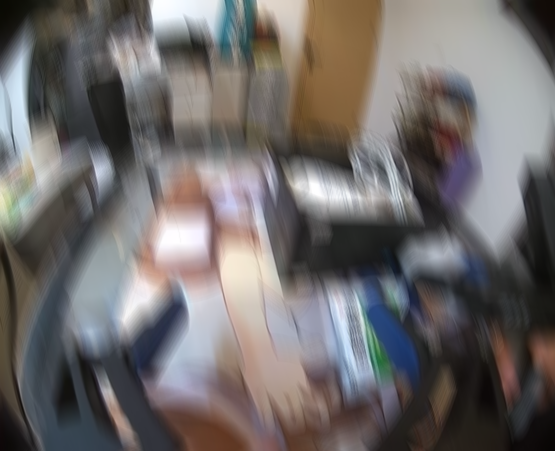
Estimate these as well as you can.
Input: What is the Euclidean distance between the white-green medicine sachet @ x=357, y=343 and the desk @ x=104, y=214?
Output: approximately 308 millimeters
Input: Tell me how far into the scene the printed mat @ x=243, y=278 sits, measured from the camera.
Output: approximately 171 millimeters
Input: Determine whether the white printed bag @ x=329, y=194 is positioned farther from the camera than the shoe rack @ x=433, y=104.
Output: no
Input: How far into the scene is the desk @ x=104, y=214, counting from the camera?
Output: approximately 212 millimeters
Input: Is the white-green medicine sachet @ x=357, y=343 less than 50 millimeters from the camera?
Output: no
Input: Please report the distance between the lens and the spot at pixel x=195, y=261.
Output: approximately 177 millimeters
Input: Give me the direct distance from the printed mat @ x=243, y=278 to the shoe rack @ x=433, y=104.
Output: approximately 1790 millimeters
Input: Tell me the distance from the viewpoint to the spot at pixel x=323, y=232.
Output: approximately 133 millimeters
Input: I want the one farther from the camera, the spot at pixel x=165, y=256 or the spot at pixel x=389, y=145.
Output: the spot at pixel x=389, y=145
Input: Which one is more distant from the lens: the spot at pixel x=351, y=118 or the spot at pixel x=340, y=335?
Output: the spot at pixel x=351, y=118
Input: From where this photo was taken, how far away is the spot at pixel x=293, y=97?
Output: approximately 2036 millimeters
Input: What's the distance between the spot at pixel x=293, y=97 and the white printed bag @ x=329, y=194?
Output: approximately 2355 millimeters
